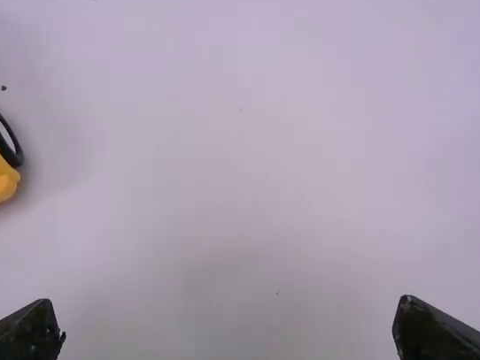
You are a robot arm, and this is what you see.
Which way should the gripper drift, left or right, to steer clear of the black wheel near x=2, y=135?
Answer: right
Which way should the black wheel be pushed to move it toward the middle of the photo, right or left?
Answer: right
